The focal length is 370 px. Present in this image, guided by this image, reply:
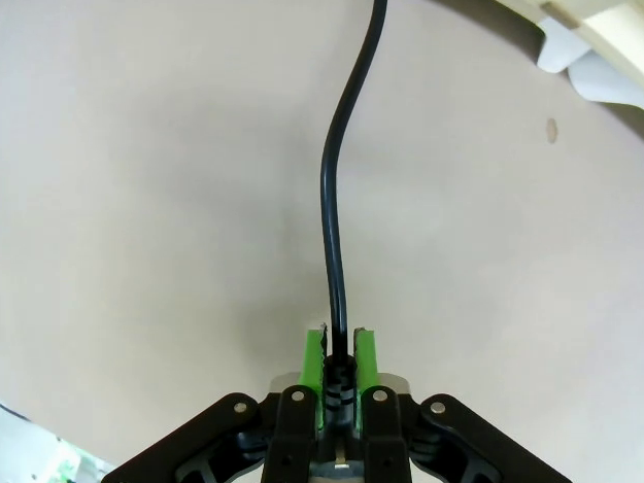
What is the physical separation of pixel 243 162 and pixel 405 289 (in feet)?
0.390

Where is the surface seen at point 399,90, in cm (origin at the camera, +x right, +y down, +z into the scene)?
(4.3, -8.5, 19.6)

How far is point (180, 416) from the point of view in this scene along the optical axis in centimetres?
23.0

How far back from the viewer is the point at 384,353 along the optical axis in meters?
0.224

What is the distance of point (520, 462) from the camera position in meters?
0.070

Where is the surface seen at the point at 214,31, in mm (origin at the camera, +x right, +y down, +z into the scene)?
(-61, -121, 186)

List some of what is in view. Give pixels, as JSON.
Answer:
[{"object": "cable", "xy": [332, 202]}]

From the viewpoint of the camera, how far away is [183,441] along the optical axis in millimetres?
83

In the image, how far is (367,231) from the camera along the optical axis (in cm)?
21.0

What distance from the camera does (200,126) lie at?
0.196 meters

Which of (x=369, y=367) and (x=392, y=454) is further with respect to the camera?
(x=369, y=367)

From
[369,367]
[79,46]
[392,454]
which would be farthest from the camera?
[79,46]

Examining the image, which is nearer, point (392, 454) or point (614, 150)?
point (392, 454)

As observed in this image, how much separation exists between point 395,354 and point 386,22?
20.1 cm

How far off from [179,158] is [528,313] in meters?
0.241

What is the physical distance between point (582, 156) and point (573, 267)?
7.7 centimetres

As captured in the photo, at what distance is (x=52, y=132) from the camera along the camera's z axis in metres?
0.192

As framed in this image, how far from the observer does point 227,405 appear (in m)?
0.098
